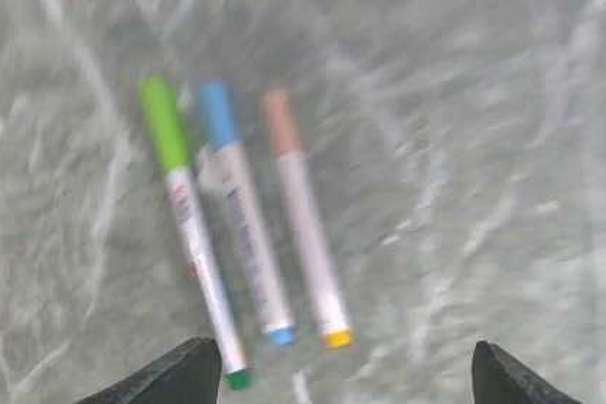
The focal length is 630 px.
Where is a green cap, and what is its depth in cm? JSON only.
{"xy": [157, 95], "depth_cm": 27.6}
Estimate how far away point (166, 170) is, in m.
0.278
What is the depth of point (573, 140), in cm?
34.9
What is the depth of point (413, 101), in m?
0.322
